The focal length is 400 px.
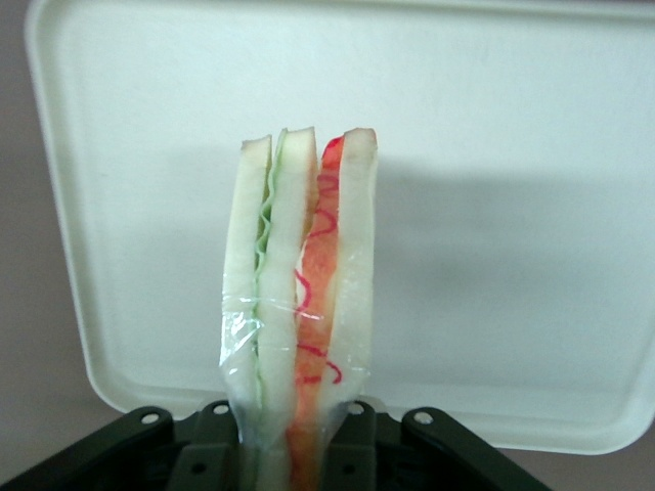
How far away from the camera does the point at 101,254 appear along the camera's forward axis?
0.829 ft

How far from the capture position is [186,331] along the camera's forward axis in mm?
270

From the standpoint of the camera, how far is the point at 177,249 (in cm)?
25.0

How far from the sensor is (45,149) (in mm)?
233

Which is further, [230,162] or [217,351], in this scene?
[217,351]

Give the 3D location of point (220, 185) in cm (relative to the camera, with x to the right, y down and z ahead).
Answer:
(-6.5, -3.9, 23.5)

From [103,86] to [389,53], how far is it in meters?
0.16

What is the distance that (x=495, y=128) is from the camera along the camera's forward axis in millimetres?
215

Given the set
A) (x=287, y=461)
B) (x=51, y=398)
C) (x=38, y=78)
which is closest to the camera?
(x=287, y=461)

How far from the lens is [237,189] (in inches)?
5.06

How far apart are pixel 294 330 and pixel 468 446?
0.05 m

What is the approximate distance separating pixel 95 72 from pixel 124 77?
1.6 centimetres

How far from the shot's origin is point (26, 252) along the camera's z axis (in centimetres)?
25.6

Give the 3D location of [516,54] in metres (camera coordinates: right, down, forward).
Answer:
(0.096, -0.101, 0.203)

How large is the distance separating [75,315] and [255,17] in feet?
0.73

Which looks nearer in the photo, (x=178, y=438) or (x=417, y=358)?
(x=178, y=438)

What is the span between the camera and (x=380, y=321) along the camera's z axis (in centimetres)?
25.9
